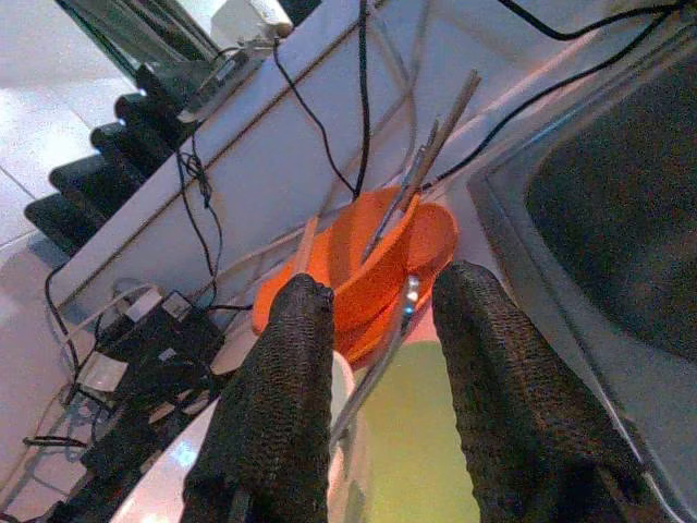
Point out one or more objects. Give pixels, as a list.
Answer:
- metal utensil (375, 365)

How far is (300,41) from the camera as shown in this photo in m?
0.45

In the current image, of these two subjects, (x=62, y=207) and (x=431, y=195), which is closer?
(x=431, y=195)

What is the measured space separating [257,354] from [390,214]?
11.08 inches

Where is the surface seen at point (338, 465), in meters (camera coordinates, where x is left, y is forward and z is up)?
(0.006, 0.148, -0.068)

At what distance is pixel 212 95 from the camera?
0.46 meters

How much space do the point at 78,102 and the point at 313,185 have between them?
718 mm

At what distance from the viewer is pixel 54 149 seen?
81.7 cm

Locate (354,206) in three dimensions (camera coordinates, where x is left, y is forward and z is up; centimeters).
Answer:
(0.0, 43.7, 5.7)

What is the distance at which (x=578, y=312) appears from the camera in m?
0.21

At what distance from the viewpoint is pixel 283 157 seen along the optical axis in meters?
0.51

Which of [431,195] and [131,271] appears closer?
[431,195]

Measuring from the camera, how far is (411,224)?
323mm

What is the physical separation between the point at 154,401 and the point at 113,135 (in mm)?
366

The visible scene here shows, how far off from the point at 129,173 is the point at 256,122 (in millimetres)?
236

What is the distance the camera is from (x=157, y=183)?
0.55m

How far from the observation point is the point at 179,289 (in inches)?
24.79

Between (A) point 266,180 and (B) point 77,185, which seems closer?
(A) point 266,180
